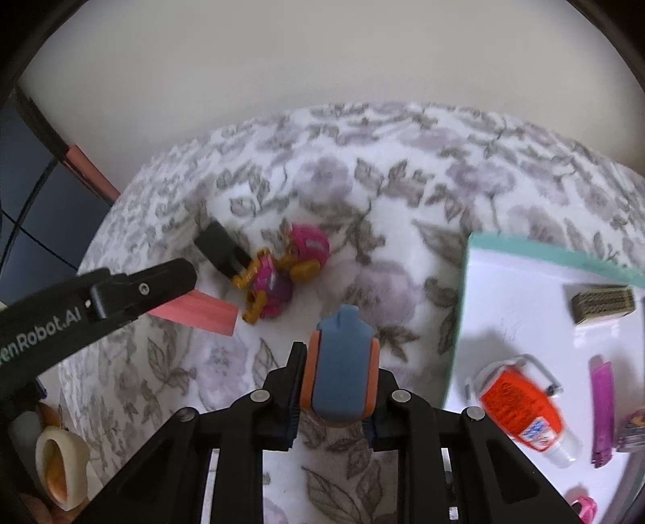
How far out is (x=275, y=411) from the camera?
74 millimetres

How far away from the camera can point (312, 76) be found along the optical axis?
286mm

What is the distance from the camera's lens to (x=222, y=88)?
33.9 centimetres

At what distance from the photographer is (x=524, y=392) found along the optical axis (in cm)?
8.0

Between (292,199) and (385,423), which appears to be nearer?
(385,423)

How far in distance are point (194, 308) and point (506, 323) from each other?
0.191 metres

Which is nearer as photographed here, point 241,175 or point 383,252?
point 383,252

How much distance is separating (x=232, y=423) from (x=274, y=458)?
10.9 cm

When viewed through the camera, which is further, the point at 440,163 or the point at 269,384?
the point at 440,163

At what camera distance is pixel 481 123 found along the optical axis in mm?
210

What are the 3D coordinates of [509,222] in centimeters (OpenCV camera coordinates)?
(14.7, -5.0, 15.6)

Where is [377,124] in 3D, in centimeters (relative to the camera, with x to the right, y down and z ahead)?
(6.1, -19.6, 25.5)

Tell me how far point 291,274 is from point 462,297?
110 millimetres

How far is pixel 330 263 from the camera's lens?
19.0 centimetres

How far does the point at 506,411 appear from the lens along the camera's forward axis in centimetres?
8.3

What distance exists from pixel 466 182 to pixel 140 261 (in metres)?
0.421

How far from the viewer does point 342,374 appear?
0.077 metres
